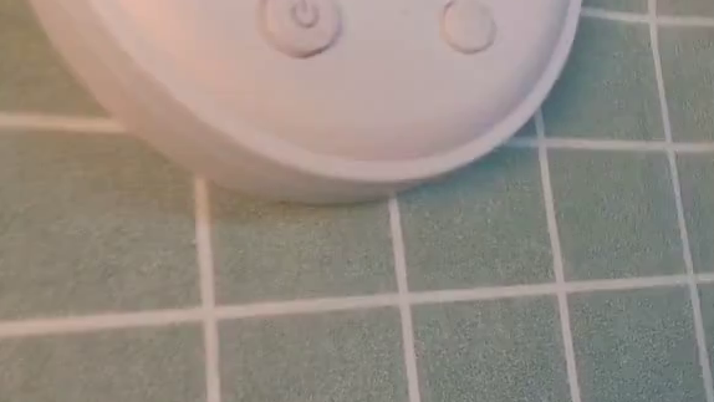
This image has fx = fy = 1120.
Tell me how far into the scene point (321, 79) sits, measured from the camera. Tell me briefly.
From the lens, point (321, 79) is about 9.9 in away.
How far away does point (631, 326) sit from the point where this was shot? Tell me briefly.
From the viewpoint of this photo, point (631, 326) is 12.6 in away.
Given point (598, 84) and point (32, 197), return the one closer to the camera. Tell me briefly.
For point (598, 84) versus point (32, 197), closer to the camera is point (32, 197).
